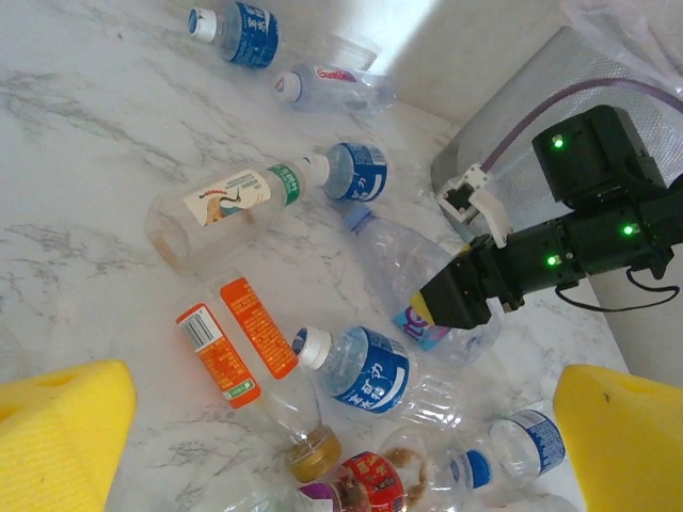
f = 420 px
If this photo were rotated 180 degrees, which side of the blue-label bottle @ 367,372 would the orange-label bottle @ 240,341 be on: left or right?
A) right B) left
=> A) right
In image coordinates where x increases rightward, what sign, positive or negative, does the horizontal displacement from the orange-label bottle @ 240,341 to the blue-label bottle @ 367,372 have?
A) positive B) negative
=> A) positive
